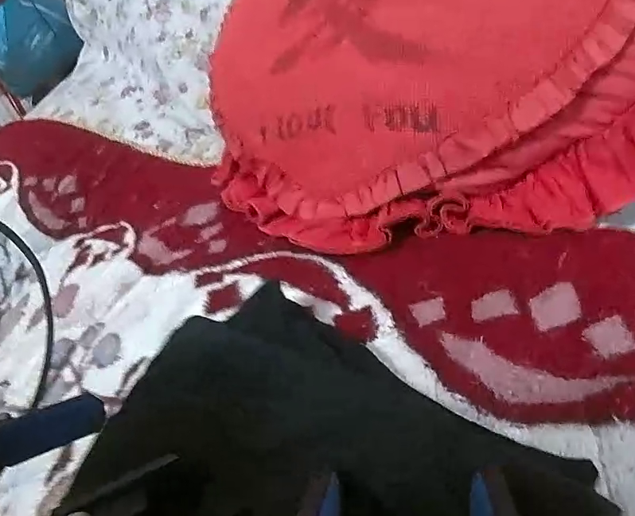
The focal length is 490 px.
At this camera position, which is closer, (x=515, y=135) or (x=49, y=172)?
(x=515, y=135)

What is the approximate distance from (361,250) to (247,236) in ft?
0.305

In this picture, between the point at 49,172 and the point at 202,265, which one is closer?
the point at 202,265

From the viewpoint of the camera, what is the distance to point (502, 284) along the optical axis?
0.714ft

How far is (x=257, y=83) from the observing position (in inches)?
13.41

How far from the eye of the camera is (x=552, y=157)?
25.0 cm

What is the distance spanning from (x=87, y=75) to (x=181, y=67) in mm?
313

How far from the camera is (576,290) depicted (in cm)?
19.8

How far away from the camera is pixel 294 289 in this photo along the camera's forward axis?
0.261 meters

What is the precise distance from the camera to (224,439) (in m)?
0.161

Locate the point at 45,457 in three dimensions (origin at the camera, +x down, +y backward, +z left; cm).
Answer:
(10.8, -24.7, 17.0)

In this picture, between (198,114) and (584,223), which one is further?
(198,114)

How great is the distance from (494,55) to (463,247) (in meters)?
0.110

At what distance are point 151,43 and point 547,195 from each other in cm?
57.0

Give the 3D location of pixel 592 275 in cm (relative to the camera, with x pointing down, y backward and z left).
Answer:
(0.4, -20.2, -12.6)

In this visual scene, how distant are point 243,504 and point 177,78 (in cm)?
55.2

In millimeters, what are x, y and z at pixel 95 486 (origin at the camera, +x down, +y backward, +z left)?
(86, -171, 95)

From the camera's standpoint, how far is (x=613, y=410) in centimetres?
14.6

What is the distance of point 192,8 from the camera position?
0.559 meters

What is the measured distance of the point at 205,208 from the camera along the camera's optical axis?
374 millimetres

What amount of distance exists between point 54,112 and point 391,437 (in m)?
0.740

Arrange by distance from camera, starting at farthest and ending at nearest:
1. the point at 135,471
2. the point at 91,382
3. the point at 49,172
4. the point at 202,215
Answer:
the point at 49,172 > the point at 202,215 > the point at 91,382 > the point at 135,471

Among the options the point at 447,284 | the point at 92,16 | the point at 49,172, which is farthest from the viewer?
the point at 92,16
